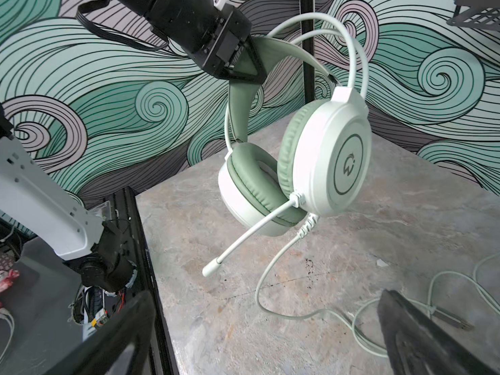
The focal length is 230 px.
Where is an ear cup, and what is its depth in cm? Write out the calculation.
Pixel: (298, 121)
Endpoints: (279, 185), (312, 101)
Size in pixels = √((312 - 279)² + (185 - 101)²) = 90 px
Physical size ≈ 8.1 cm
Distance from the camera = focal length × physical size / size in pixels = 230 × 8.1 / 90 = 20.7 cm
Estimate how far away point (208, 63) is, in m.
0.24
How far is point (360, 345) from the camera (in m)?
0.36
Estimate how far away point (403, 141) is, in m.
0.68
